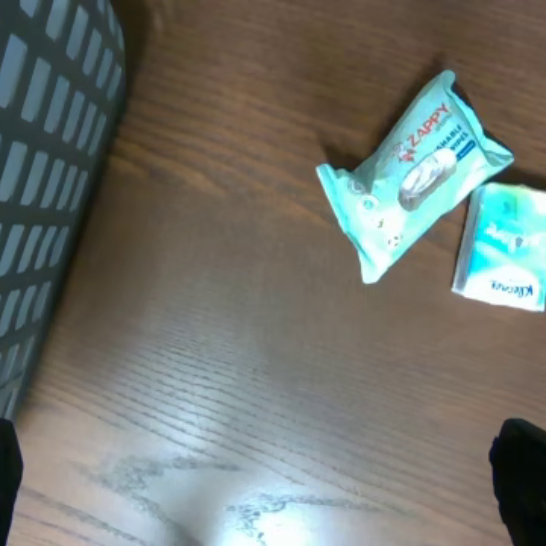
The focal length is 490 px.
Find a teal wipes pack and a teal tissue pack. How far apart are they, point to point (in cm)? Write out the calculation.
Teal wipes pack: at (437, 156), depth ≈ 29.6 cm
Teal tissue pack: at (514, 219), depth ≈ 30.3 cm
Gap across the image ≈ 6.3 cm
Depth gap = 30.3 − 29.6 = 0.7 cm
Straight-line distance = √(gap across the image² + depth gap²) = √(6.3² + 0.7²) = 6.3 cm
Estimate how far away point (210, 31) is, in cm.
34.2
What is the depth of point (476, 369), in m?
0.336
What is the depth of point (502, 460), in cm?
8.8
